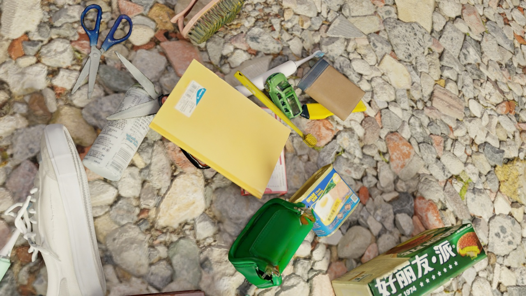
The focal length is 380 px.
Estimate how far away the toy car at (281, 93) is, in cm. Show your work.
Endpoints: (270, 75), (296, 116)
Real span ≈ 8.9 cm
Apparent span = √((296 - 270)² + (116 - 75)²) = 49 px
Distance from the camera = focal length × real span / apparent span = 380 × 8.9 / 49 = 69.0 cm
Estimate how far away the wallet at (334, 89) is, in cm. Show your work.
Endpoints: (308, 71), (355, 107)
Real span ≈ 11.5 cm
Apparent span = √((355 - 308)² + (107 - 71)²) = 59 px
Distance from the camera = focal length × real span / apparent span = 380 × 11.5 / 59 = 74.1 cm
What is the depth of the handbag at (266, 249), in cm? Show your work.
Endpoints: (302, 202), (256, 286)
Real span ≈ 14.4 cm
Apparent span = √((302 - 256)² + (286 - 202)²) = 96 px
Distance from the camera = focal length × real span / apparent span = 380 × 14.4 / 96 = 57.0 cm
